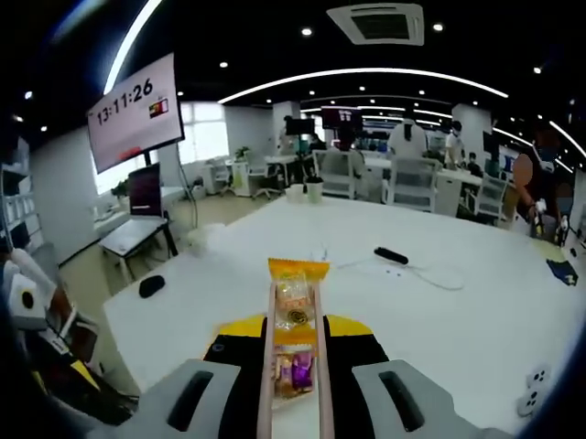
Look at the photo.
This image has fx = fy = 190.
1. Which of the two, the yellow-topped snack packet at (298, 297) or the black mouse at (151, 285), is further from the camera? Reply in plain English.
The black mouse.
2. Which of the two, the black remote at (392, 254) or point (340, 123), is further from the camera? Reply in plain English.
Point (340, 123).
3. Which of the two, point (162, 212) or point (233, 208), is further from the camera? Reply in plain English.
Point (233, 208).
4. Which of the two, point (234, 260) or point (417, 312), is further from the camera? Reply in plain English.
Point (234, 260).
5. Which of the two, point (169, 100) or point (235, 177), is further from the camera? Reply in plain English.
Point (235, 177).
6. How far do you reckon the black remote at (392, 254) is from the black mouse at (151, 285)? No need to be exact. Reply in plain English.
Straight line: 736 mm.
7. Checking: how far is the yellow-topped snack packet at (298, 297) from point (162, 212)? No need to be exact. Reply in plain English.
approx 754 mm
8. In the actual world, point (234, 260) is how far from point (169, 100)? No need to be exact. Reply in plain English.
It comes to 597 mm.
